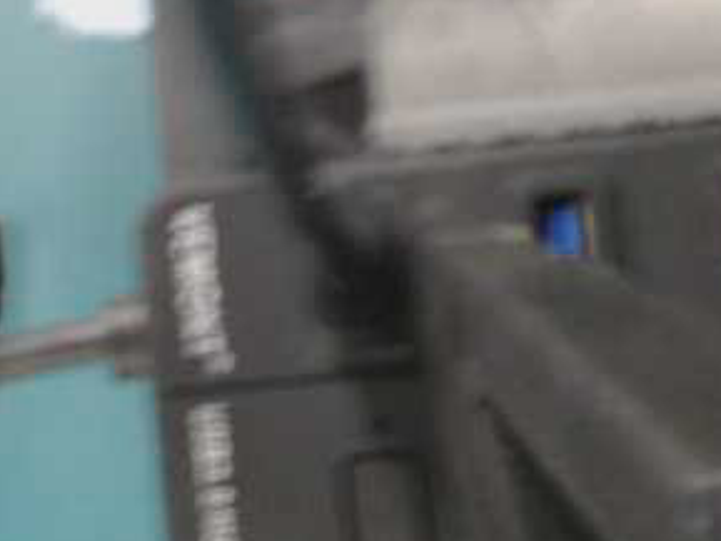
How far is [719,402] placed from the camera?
10.0 cm

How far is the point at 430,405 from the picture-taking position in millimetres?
167

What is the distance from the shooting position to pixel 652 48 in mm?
171

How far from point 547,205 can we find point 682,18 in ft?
0.079

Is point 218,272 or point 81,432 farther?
point 81,432

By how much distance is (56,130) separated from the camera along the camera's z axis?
228 mm

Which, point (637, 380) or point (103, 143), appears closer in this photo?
point (637, 380)

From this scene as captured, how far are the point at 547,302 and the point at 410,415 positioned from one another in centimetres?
4.3

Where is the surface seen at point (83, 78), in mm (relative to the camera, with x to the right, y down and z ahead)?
(-39, -27, 229)

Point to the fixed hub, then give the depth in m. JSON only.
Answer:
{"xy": [263, 437], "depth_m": 0.167}

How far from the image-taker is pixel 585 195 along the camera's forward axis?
169mm

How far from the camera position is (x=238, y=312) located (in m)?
0.168

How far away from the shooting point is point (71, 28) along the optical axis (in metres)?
0.229

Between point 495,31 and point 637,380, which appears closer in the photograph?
point 637,380

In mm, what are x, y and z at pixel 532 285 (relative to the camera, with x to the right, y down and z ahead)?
(14, 1, 132)

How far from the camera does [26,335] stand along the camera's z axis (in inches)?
7.04

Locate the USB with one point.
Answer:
(345,245)

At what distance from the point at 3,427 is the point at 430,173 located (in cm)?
8.6
